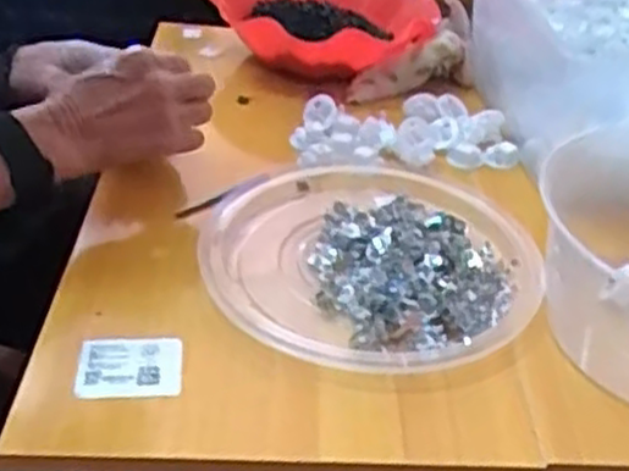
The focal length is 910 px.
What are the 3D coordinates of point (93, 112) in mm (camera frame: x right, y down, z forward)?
(-151, -84, 645)

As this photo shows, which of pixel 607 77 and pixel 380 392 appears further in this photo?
pixel 607 77

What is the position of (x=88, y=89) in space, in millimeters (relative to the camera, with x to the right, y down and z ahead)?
(-156, -102, 654)

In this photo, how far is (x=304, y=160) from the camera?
0.78m

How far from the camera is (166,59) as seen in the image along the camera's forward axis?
69.2 cm

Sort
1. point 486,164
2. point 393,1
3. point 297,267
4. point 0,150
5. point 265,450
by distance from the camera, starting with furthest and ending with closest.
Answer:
point 393,1
point 486,164
point 297,267
point 0,150
point 265,450

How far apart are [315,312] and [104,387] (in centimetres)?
14.5

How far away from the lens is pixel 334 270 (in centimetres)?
64.8

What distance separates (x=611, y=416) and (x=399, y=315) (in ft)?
0.48

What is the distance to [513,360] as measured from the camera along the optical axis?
580 mm

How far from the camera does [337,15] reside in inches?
40.24

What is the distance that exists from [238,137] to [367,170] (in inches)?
6.86

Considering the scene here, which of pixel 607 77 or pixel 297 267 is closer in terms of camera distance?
pixel 297 267

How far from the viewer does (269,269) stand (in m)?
0.67

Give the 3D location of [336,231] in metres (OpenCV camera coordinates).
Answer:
(0.017, -0.003, 0.680)

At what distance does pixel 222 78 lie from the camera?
1.00m

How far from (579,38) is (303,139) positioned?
0.29m

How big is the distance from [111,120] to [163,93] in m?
0.04

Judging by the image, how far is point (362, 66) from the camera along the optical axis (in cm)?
93.0

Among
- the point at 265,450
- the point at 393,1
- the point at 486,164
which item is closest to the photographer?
the point at 265,450

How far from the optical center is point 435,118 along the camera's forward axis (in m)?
0.83

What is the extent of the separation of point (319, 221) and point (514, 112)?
10.59 inches

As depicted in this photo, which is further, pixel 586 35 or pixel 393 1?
pixel 393 1
